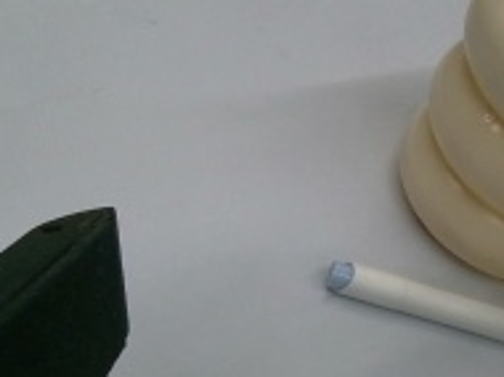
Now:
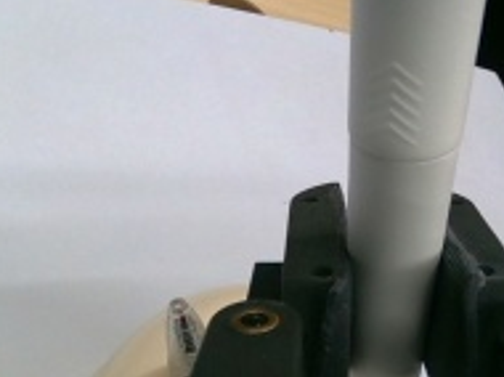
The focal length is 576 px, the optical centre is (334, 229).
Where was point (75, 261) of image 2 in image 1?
[358, 67]
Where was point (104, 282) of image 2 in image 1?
[383, 77]
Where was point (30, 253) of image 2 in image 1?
[328, 65]
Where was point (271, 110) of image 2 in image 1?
out of view
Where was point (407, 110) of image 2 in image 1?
out of view
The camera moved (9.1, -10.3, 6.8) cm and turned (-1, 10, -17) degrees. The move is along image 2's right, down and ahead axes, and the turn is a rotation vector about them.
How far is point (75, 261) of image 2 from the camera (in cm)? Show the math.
Match in image 1: (358, 67)
Lens distortion: small
Corrected for the turn = (358, 67) rotated by (1, -10, 17) degrees = (307, 55)
Shift in x = 307 - 75 = 232 px
Pixels from centre = 307 - 334 = -27 px
Depth = (focal length × move right - pixels from centre × move ahead) / shift = (576 × 9.1 - (-27) × 6.8) / 232 = (5241.6 - (-183.6)) / 232 = 5425.2 / 232 = 23.4 cm
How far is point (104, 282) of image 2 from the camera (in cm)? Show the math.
Match in image 1: (383, 77)
Lens distortion: small
Corrected for the turn = (383, 77) rotated by (1, -10, 17) degrees = (328, 73)
Shift in x = 328 - 104 = 224 px
Pixels from centre = 328 - 334 = -6 px
Depth = (focal length × move right - pixels from centre × move ahead) / shift = (576 × 9.1 - (-6) × 6.8) / 224 = (5241.6 - (-40.8)) / 224 = 5282.4 / 224 = 23.6 cm
